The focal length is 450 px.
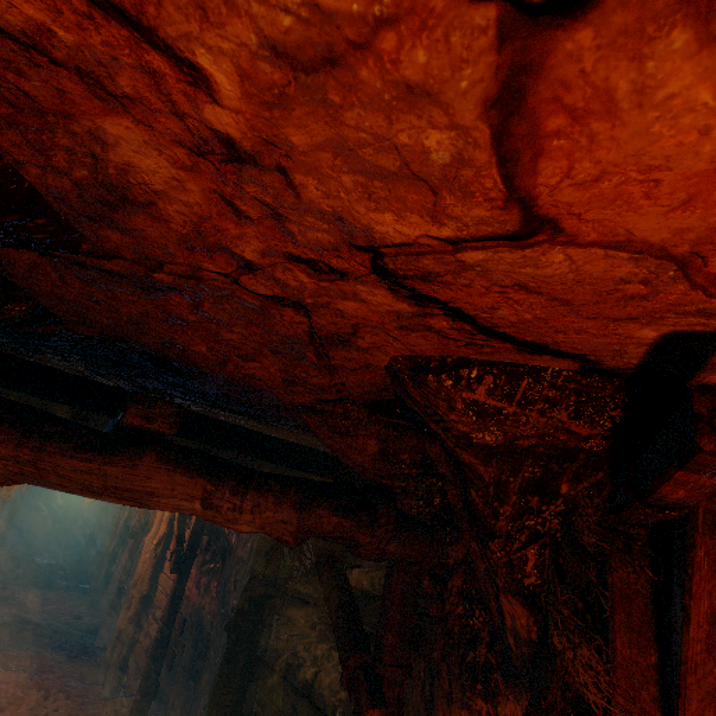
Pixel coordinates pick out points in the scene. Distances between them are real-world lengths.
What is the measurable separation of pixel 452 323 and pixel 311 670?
4.66 meters

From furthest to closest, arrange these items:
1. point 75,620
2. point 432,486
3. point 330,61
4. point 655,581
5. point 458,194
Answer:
point 75,620, point 432,486, point 655,581, point 458,194, point 330,61

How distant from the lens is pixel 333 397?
8.91 feet

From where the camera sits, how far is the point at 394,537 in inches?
118

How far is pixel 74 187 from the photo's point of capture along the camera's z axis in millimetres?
1471

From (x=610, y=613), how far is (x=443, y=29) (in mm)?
2486

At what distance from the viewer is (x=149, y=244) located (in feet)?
5.62

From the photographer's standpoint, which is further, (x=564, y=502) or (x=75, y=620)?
(x=75, y=620)

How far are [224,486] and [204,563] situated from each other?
7.47 m

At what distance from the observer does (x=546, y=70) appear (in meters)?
0.68

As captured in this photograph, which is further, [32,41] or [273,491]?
[273,491]

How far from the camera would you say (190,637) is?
861cm

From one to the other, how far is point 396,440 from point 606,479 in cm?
124

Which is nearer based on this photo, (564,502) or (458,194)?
(458,194)

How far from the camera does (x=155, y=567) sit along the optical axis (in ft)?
33.1

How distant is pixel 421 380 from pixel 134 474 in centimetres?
153

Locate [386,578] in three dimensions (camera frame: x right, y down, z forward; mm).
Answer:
(211, 1620, 3358)

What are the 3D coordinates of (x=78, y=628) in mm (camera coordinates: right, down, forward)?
(-8162, 7879, 13385)

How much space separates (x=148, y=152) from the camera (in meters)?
1.28

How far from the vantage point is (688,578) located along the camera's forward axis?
5.64 feet

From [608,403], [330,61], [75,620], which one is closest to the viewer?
[330,61]

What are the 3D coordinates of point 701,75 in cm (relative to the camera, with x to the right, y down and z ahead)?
(52, -43, 66)

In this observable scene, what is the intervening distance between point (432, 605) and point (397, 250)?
2.89 meters
